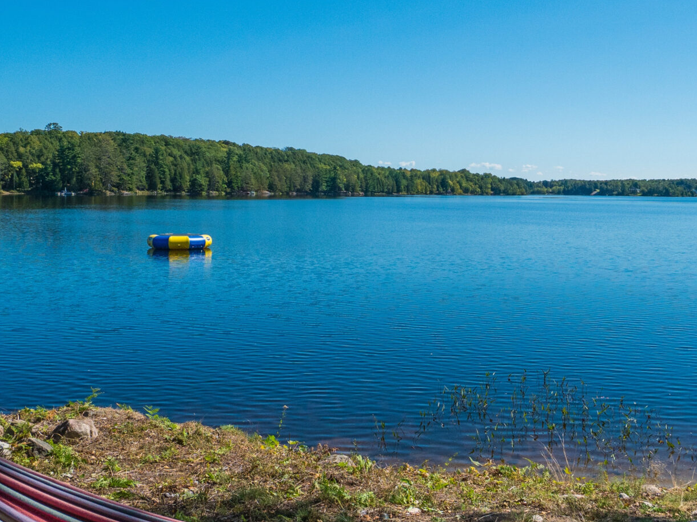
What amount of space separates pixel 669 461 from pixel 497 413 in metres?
2.52

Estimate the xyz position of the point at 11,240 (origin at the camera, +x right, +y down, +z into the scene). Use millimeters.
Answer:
(-15658, -908, 33721)

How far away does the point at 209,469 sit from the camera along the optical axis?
5.24 metres

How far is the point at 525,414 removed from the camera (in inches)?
409

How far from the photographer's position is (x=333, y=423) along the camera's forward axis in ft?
32.3

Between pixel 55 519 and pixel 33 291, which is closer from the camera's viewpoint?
pixel 55 519

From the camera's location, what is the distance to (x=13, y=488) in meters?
2.60

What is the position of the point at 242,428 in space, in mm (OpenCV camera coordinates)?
(-1391, 2203, 9365)

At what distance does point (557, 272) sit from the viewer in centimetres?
2646

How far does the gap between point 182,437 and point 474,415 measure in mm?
5317

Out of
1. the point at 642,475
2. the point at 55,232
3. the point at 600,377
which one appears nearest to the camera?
the point at 642,475

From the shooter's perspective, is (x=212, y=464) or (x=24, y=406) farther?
(x=24, y=406)

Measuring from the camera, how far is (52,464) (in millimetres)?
5123

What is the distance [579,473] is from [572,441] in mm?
1332

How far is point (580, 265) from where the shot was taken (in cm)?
2867

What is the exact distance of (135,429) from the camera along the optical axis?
20.6ft

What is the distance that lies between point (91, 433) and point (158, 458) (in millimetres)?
728

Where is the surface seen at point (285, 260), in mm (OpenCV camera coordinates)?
(-2614, -9, 30059)

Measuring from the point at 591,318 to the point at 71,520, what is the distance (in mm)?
16659

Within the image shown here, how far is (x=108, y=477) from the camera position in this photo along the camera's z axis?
4930 millimetres

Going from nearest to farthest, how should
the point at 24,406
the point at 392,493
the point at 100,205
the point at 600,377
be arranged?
the point at 392,493, the point at 24,406, the point at 600,377, the point at 100,205

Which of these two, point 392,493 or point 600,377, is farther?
point 600,377

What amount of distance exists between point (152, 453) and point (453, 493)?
7.81 feet
